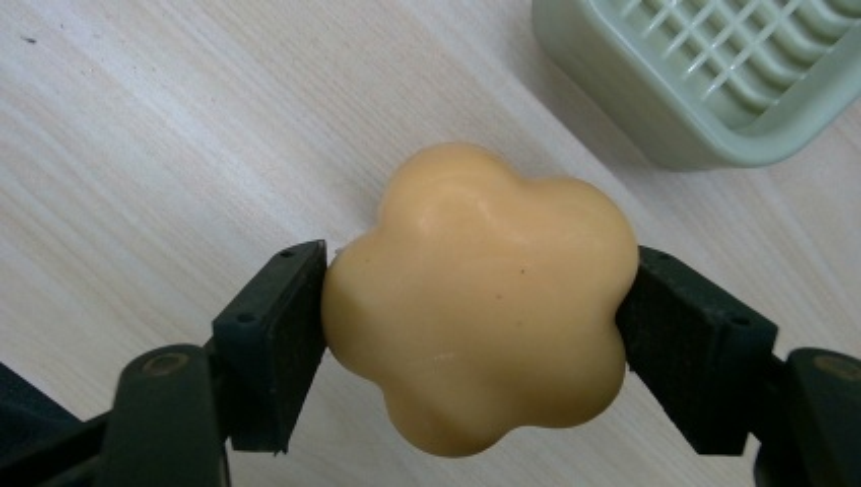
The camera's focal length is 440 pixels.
teleop here, will the flower-shaped yellow soap fit between the pads at 13 cm open?
(A) Yes (B) No
Answer: (A)
For this photo, is the flower-shaped yellow soap or the pale green slatted soap dish closer to the camera?
(A) the flower-shaped yellow soap (B) the pale green slatted soap dish
Answer: (A)
